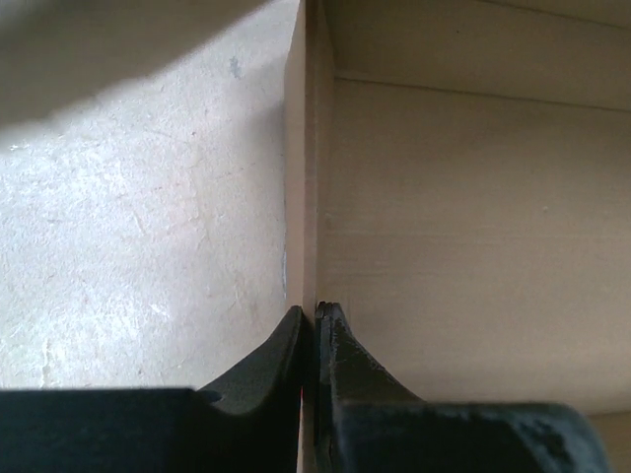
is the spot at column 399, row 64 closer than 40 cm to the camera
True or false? true
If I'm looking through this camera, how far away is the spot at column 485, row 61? 20.3 cm
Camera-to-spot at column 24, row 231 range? 18.7 cm
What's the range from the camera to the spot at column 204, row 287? 19.8 cm
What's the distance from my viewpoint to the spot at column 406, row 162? 21.6 cm
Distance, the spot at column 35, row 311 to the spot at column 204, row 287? 6.9 cm
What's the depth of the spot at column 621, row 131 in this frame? 24.3 cm
